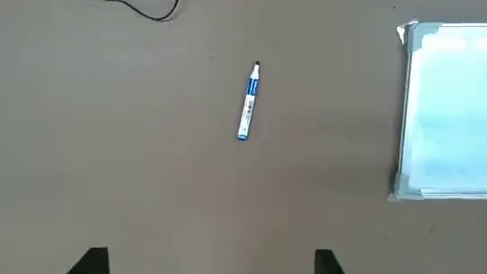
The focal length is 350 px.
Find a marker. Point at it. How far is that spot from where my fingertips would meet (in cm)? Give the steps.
Where the fingertips would meet: pixel (213, 254), depth ~ 15.6 cm
Marker: pixel (253, 79), depth ~ 58.9 cm
Forward = object depth - fingertip depth = 58.9 - 15.6 = 43.3 cm
Right of the fingertips ~ 4.4 cm
Down from the fingertips ~ -15.4 cm
Straight-line distance = sqrt(forward**2 + right**2 + down**2) = sqrt(43.3**2 + 4.4**2 + (-15.4)**2) = 46.2 cm
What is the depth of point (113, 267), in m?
0.672
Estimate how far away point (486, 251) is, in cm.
63.0
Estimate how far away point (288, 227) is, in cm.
64.1
